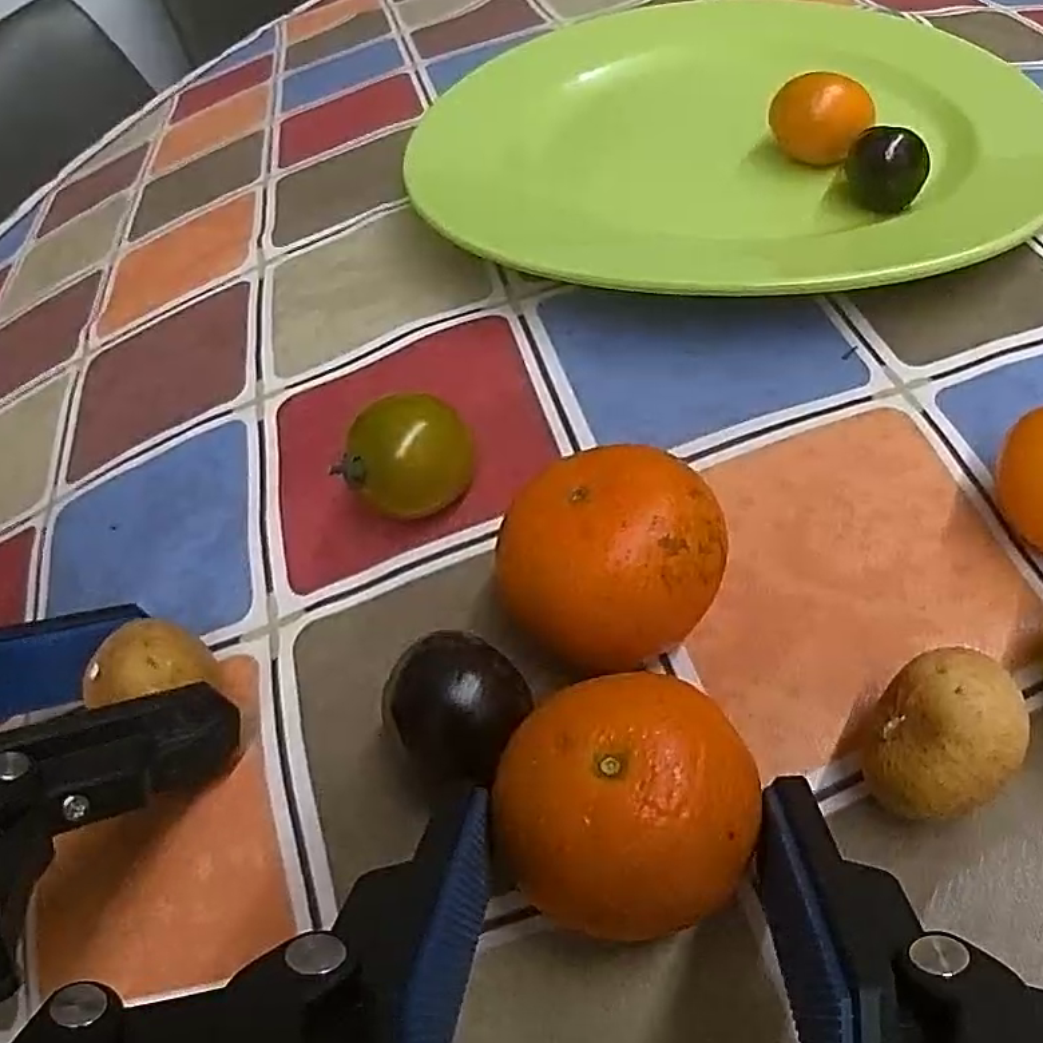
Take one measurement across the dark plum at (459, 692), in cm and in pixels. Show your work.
Actual size: about 2.4 cm
Edge pixels: (417, 771), (487, 642)
Apparent size = sqrt((487 - 417)^2 + (771 - 642)^2) = 147 px
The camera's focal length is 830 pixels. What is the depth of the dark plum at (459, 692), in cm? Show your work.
Distance from the camera = focal length * actual size / apparent size = 830 * 2.4 / 147 = 13.6 cm
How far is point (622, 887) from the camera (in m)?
0.105
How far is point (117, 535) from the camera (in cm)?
19.0
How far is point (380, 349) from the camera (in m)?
0.212
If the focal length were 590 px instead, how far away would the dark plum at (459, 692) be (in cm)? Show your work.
Distance from the camera = focal length * actual size / apparent size = 590 * 2.4 / 147 = 9.6 cm
